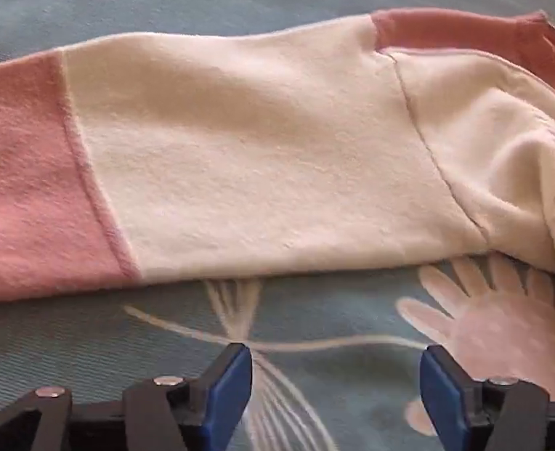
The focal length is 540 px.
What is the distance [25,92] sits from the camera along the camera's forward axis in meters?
0.220

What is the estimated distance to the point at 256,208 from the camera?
228 millimetres

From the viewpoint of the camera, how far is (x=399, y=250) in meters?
0.242

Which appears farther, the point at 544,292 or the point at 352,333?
the point at 544,292

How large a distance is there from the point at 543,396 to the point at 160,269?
14.3 cm

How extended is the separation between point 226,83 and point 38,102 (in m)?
0.088

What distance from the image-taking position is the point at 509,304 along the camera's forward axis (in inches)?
10.03

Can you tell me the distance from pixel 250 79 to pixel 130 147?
0.232 feet

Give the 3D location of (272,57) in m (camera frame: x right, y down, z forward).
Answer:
(-0.004, -0.087, 0.273)

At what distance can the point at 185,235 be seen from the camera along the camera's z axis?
0.210 m

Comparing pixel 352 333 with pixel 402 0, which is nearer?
pixel 352 333

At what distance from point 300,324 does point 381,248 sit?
52mm

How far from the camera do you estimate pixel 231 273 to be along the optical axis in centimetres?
21.2

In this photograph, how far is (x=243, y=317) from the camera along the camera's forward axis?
21.0 cm

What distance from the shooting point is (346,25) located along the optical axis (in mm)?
300

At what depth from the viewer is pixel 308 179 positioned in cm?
24.6

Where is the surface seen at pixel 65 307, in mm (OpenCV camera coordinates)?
(-80, 30, 191)

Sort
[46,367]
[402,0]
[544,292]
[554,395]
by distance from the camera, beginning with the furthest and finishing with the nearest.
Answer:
[402,0]
[544,292]
[554,395]
[46,367]

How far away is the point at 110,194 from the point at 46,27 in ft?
0.380

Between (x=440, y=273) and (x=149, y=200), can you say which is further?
(x=440, y=273)

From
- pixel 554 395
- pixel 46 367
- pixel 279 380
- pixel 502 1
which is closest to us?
pixel 46 367

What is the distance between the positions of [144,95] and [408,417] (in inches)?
7.10

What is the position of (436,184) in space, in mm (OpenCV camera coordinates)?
(79, -21, 264)
